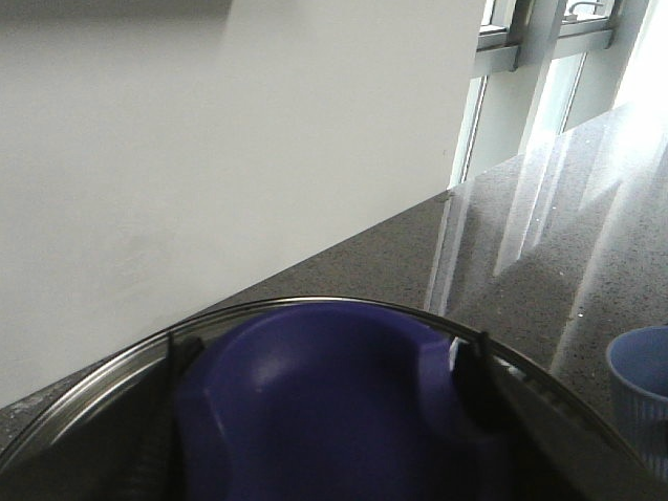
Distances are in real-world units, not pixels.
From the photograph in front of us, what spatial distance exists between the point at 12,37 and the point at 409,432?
30.6 cm

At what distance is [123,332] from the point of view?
43.2 cm

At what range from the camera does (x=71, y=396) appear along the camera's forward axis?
157mm

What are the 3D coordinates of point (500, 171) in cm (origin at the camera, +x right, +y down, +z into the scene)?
(27.9, -13.3, 86.2)

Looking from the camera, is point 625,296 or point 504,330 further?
point 625,296

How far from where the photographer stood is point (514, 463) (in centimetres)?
8.5

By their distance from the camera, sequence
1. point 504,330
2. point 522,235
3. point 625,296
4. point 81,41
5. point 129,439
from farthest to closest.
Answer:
point 522,235 > point 625,296 > point 504,330 > point 81,41 > point 129,439

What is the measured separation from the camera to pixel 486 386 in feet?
0.316

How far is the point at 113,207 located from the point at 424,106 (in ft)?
1.300

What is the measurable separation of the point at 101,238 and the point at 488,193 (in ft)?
1.885

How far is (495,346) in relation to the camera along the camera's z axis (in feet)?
0.597

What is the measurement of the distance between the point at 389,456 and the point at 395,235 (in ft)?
1.806

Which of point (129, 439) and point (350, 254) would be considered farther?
point (350, 254)

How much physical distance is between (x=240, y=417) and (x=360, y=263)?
1.582 ft

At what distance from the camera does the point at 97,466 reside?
2.60 inches

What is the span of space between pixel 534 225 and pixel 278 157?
400mm

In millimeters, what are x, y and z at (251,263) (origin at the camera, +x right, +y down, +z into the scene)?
(-82, 13, 513)

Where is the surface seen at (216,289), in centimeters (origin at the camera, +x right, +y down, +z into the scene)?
(-11.1, 3.7, 49.2)

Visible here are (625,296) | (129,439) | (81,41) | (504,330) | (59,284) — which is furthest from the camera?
(625,296)

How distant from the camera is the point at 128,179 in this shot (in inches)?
14.72

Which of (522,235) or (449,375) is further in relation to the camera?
(522,235)

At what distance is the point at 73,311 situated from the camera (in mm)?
389

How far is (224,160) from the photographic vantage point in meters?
0.432
